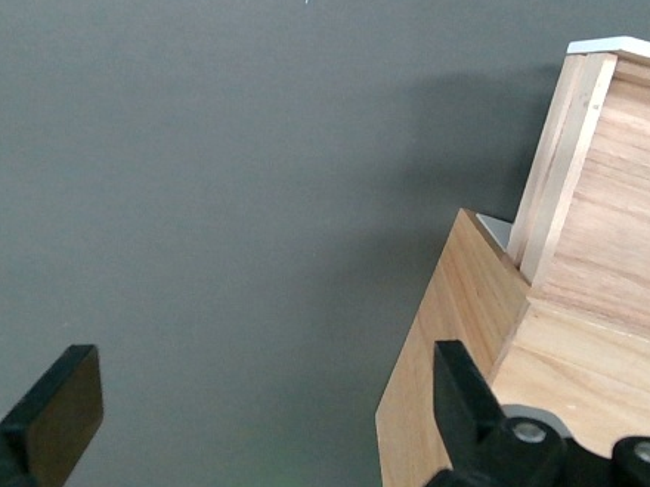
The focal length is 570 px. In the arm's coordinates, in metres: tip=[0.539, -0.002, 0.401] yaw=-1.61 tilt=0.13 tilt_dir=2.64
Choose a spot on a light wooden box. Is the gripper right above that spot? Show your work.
Light wooden box: pixel (625, 307)
Spot straight below the gripper: (319, 142)
Error right in the picture ~ 0.252 m
Error up in the picture ~ -0.119 m
Picture right, in the arm's axes = (cos(yaw), sin(yaw)) = (cos(-1.61), sin(-1.61)) = (-0.039, -0.999)
Picture up, in the arm's axes = (-sin(yaw), cos(yaw)) = (0.999, -0.039)
Move = error right * picture right + error up * picture up = 0.252 * (-0.039, -0.999) + (-0.119) * (0.999, -0.039) = (-0.129, -0.247) m
Target = tip + move = (0.539, -0.002) + (-0.129, -0.247) = (0.410, -0.249) m
Length of the move = sqrt((-0.129)**2 + (-0.247)**2) = 0.279 m
Lined up (within 0.02 m)? 0.279 >= 0.02, so no
